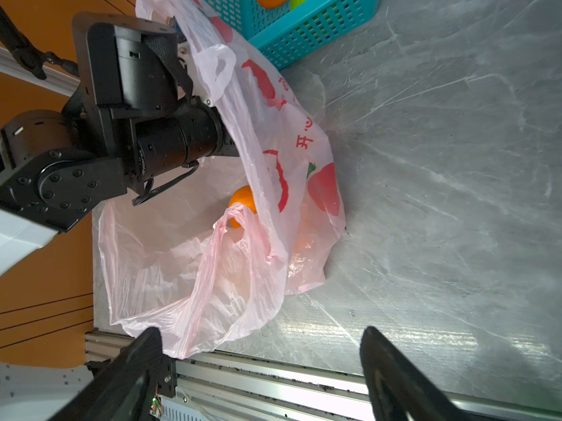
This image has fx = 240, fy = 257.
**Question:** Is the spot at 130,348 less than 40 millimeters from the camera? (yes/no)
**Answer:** no

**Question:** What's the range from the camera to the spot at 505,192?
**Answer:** Around 246 millimeters.

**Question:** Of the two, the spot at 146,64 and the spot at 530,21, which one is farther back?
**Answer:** My answer is the spot at 530,21.

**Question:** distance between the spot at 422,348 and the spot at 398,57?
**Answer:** ~312 millimeters

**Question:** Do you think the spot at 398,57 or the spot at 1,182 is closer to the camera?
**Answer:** I'd say the spot at 1,182.

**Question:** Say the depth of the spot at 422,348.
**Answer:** The depth is 273 millimeters.

